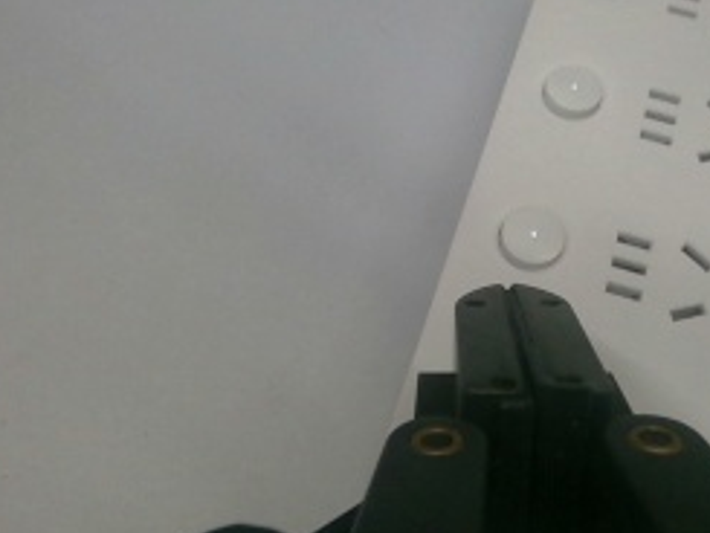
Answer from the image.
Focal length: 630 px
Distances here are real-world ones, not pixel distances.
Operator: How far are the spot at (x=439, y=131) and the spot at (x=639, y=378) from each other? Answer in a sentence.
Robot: Going straight from the spot at (x=439, y=131) to the spot at (x=639, y=378) covers 3.8 in.
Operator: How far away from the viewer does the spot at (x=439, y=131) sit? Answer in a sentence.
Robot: The estimated depth of the spot at (x=439, y=131) from the camera is 7.5 in.
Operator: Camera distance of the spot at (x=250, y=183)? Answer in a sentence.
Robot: The depth of the spot at (x=250, y=183) is 7.4 in.
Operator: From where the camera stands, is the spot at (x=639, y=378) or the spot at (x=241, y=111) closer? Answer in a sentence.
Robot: Between the spot at (x=639, y=378) and the spot at (x=241, y=111), the one that comes first in depth is the spot at (x=639, y=378).
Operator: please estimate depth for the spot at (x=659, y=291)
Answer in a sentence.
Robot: The distance between the lens and the spot at (x=659, y=291) is 5.4 in.
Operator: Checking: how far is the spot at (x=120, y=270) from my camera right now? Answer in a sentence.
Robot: The spot at (x=120, y=270) is at a depth of 7.0 in.
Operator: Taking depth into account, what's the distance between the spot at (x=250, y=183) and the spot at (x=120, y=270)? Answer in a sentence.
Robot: In the real scene, the spot at (x=250, y=183) and the spot at (x=120, y=270) are separated by 1.7 in, point to point.
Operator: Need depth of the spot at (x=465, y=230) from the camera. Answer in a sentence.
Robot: Judging by eye, the spot at (x=465, y=230) is 5.9 in from the camera.
